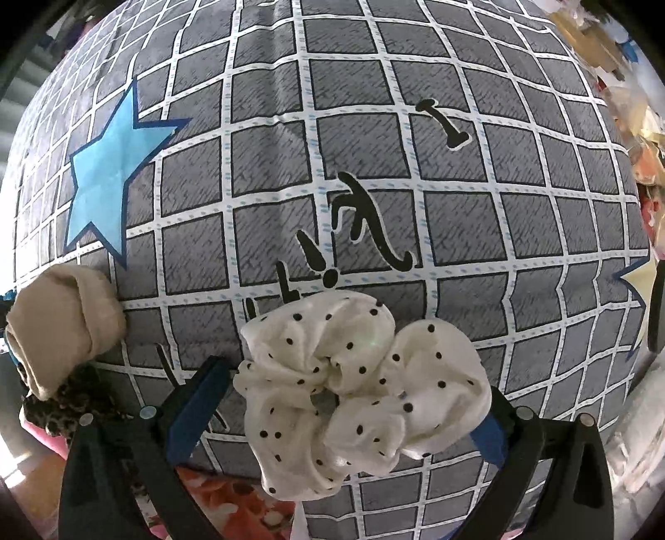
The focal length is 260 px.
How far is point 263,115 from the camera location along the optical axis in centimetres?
10.5

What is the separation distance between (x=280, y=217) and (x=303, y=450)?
0.323ft

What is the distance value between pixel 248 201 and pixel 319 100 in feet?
0.20

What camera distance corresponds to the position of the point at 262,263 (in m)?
0.11

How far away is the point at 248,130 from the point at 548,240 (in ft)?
0.57

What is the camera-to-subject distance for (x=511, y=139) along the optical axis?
102 millimetres

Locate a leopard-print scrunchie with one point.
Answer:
[71,407]

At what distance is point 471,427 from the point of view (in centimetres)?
6.6

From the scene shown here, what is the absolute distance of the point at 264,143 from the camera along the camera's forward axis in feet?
0.35

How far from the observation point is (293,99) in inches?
4.07

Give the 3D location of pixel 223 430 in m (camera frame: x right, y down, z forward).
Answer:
(-0.068, 0.090, 0.127)

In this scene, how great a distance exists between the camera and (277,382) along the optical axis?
8.9 cm

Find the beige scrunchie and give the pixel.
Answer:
(62, 328)

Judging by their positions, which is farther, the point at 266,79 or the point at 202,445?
the point at 202,445

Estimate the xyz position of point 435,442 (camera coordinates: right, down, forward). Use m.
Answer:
(0.033, 0.052, 0.068)

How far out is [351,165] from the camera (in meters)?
0.11

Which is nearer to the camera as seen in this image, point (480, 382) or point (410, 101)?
point (480, 382)

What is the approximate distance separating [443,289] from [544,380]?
0.350ft

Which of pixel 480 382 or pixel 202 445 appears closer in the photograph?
pixel 480 382
